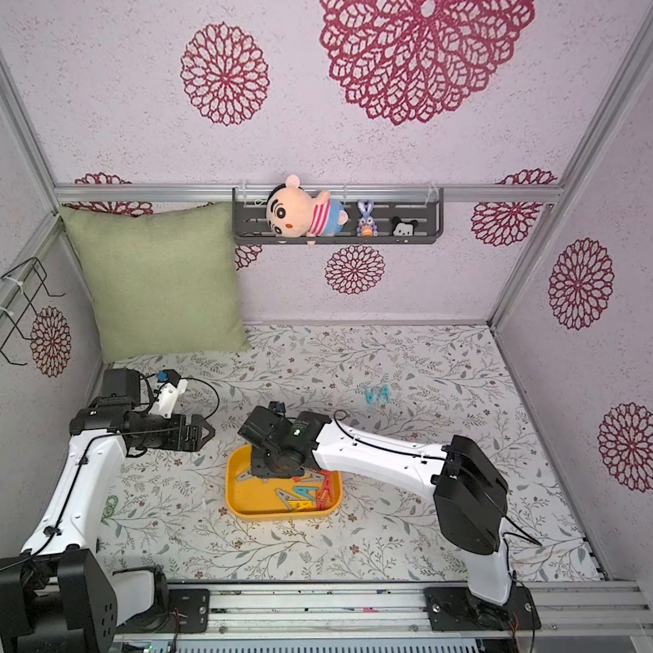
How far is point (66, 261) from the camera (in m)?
1.049
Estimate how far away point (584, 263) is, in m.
0.925
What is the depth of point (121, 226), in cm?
93.5
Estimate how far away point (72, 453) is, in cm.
52.5
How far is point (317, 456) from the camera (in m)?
0.588
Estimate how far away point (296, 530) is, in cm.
85.6
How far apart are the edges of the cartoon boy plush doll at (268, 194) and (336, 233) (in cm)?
17.0
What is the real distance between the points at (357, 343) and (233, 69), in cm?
73.5
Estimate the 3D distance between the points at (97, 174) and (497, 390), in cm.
113.5
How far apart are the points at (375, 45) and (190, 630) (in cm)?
112.9
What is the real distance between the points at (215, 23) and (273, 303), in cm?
67.9
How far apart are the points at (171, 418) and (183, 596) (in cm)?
34.5
